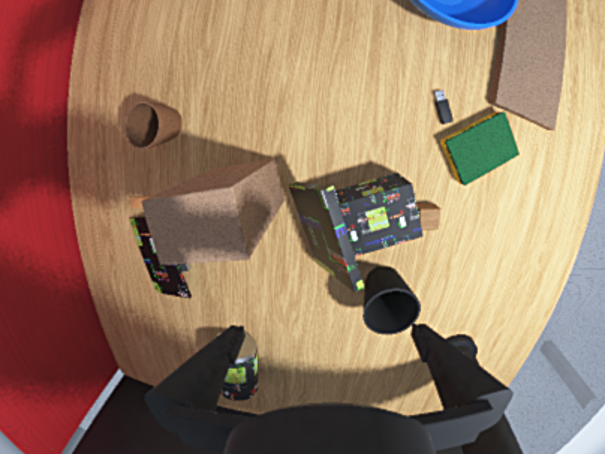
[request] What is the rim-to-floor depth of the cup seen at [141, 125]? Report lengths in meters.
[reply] 0.060
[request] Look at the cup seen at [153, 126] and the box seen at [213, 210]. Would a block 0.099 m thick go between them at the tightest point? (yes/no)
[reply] No
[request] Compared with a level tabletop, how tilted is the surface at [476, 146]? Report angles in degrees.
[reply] 0
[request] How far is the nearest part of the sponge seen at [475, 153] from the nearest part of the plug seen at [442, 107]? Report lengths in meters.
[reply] 0.014
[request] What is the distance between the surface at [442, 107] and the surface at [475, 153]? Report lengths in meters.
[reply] 0.069
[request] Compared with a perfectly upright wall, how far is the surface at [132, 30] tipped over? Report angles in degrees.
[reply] 90
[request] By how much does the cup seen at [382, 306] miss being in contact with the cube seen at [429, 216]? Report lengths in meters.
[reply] 0.064
